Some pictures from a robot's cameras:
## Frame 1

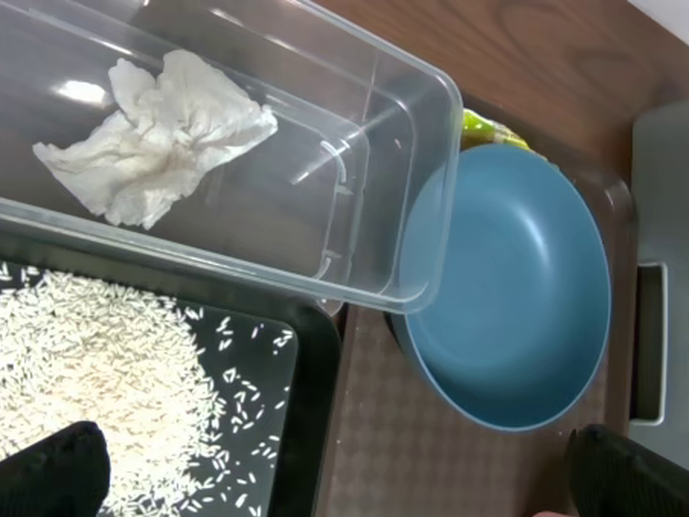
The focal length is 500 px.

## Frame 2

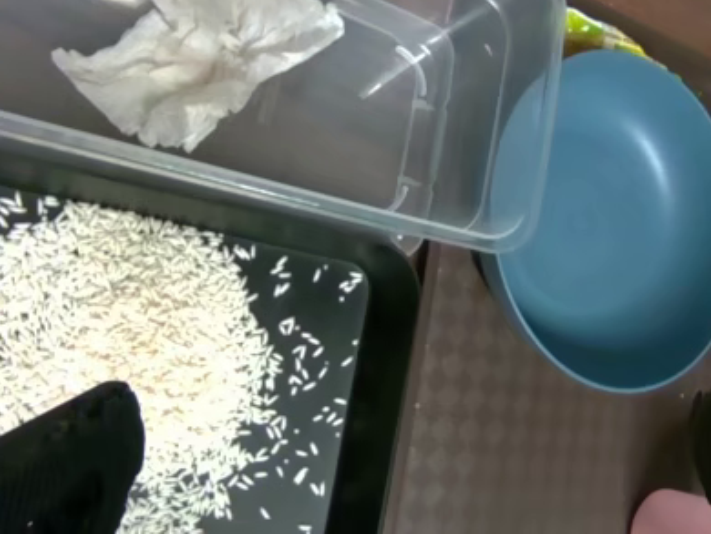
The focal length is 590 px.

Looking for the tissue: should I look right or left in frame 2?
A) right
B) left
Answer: B
